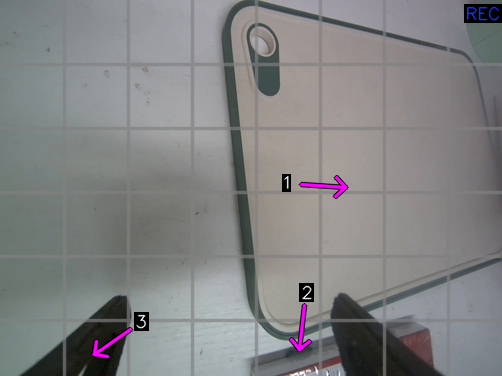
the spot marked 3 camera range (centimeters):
7
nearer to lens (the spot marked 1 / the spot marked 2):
spot marked 2
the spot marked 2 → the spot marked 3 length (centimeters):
17
